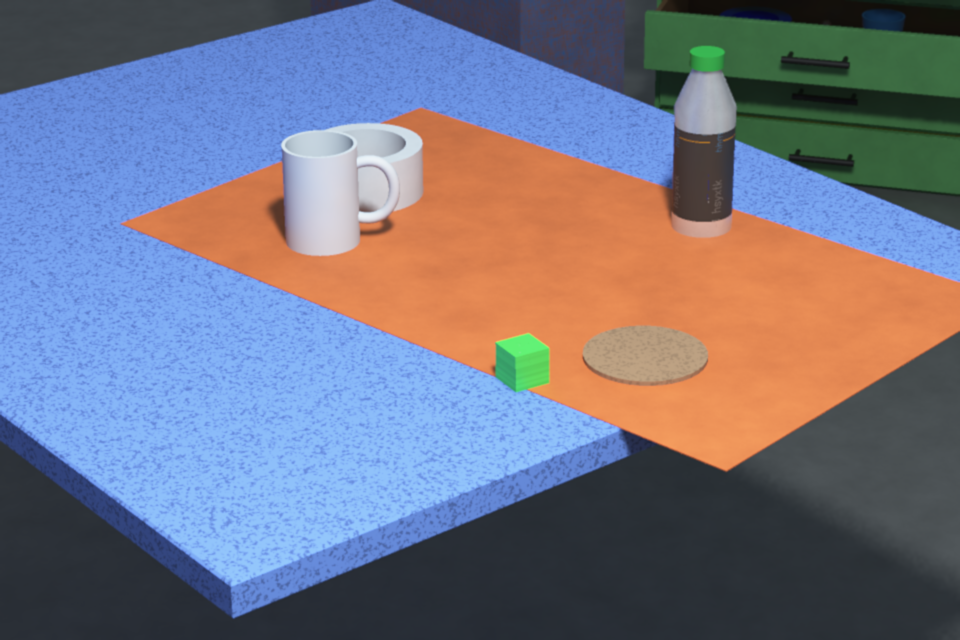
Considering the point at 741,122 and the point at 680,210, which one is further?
the point at 741,122

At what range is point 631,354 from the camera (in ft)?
6.380

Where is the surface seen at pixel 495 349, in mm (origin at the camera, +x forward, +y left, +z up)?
(1908, -12, -23)

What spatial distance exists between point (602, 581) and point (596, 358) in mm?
974

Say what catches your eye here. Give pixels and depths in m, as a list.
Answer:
- mug (328, 192): 2.108 m
- coaster (645, 355): 1.943 m

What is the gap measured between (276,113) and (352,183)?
35.5 cm

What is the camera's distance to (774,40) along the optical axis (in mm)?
3748

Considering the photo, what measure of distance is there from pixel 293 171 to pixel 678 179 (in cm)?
34.0

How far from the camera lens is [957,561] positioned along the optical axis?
9.530 ft

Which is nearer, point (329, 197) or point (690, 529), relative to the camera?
point (329, 197)

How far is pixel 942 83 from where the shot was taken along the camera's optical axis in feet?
12.138

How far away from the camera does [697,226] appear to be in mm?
2157

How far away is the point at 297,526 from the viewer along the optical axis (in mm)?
1716

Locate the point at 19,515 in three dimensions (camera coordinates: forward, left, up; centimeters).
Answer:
(302.2, 57.2, -24.3)

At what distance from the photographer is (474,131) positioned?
2.400m

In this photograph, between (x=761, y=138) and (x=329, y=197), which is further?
(x=761, y=138)

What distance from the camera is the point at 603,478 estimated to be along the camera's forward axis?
3.093 metres

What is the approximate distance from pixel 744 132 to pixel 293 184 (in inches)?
76.67
